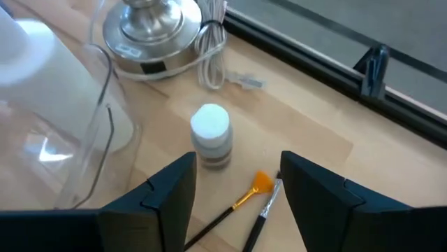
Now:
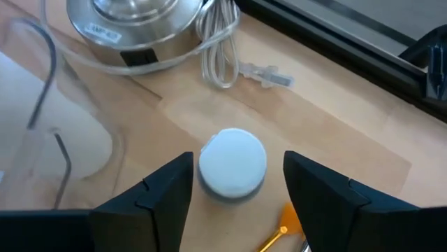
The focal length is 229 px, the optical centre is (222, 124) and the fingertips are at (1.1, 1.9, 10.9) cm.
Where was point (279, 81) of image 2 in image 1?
[254, 84]
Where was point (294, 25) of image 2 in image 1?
[268, 43]
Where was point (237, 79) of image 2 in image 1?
[224, 83]
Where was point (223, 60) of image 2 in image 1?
[214, 69]
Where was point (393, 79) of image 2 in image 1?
[340, 83]
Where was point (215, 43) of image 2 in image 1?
[208, 56]
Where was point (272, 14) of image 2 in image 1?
[252, 35]
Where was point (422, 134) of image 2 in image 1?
[362, 122]
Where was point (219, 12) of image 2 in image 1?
[212, 35]
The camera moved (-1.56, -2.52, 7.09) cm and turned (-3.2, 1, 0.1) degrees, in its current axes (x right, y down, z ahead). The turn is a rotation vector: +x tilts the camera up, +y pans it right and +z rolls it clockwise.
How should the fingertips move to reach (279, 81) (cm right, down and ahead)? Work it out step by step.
Match in image 1: (254, 84)
Lens distortion: small
Corrected for the turn = (254, 84) rotated by (3.2, -1, -0.1) degrees = (250, 71)
Shift in x = 250 - 279 = -29 px
Pixels from centre = 250 - 222 = 28 px
Depth = (focal length * move right - pixels from centre * move ahead) / shift = (229 * (-1.56) - 28 * 7.09) / (-29) = (-357.24 - 198.52) / (-29) = -555.76 / (-29) = 19.2 cm
Right of the camera = (x - centre x) * depth / focal length = (279 - 222) * 19.2 / 229 = 4.8 cm
Down from the camera = (y - centre y) * depth / focal length = (81 - 124) * 19.2 / 229 = -3.6 cm
Offset = (right, down, depth) - fingertips = (4.8, -3.6, 19.2) - (1.1, 1.9, 10.9) = (3.7, -5.5, 8.3) cm
Between the fingers? no
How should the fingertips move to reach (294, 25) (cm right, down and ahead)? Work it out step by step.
Match in image 1: (268, 43)
Lens distortion: small
Corrected for the turn = (268, 43) rotated by (3.2, -1, -0.1) degrees = (265, 29)
Shift in x = 265 - 294 = -29 px
Pixels from centre = 265 - 222 = 43 px
Depth = (focal length * move right - pixels from centre * move ahead) / shift = (229 * (-1.56) - 43 * 7.09) / (-29) = (-357.24 - 304.87) / (-29) = -662.11 / (-29) = 22.8 cm
Right of the camera = (x - centre x) * depth / focal length = (294 - 222) * 22.8 / 229 = 7.2 cm
Down from the camera = (y - centre y) * depth / focal length = (25 - 124) * 22.8 / 229 = -9.9 cm
Offset = (right, down, depth) - fingertips = (7.2, -9.9, 22.8) - (1.1, 1.9, 10.9) = (6.1, -11.8, 11.9) cm
Between the fingers? no
